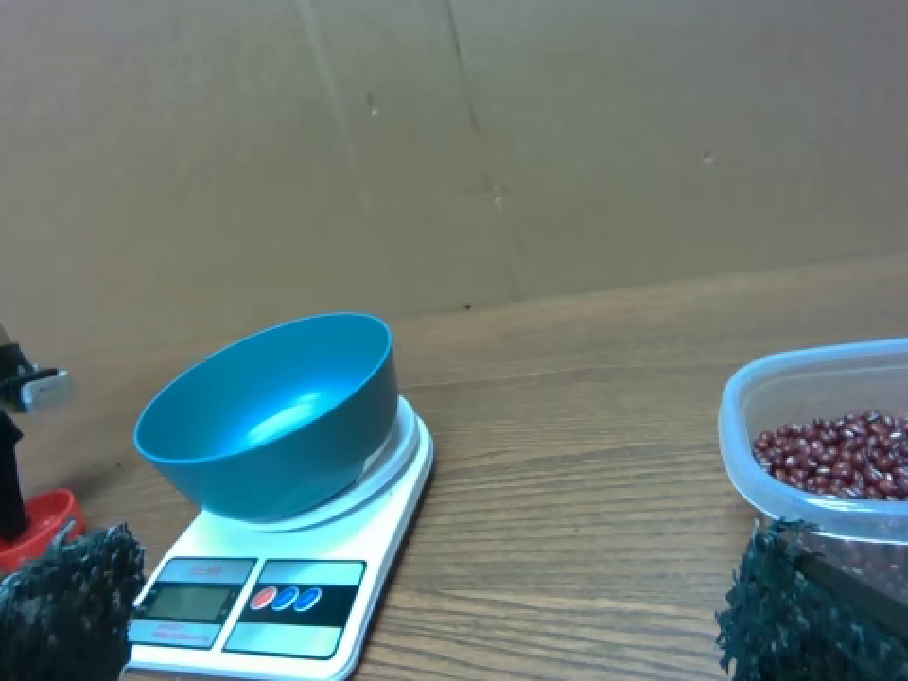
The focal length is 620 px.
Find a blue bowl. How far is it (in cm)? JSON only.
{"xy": [224, 432], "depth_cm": 43.9}
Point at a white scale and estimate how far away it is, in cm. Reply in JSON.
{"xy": [256, 602], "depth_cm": 33.4}
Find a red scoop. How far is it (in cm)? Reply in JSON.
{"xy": [52, 509], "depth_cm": 47.6}
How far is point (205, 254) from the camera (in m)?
0.736
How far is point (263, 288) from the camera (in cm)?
73.5
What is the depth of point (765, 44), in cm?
47.5
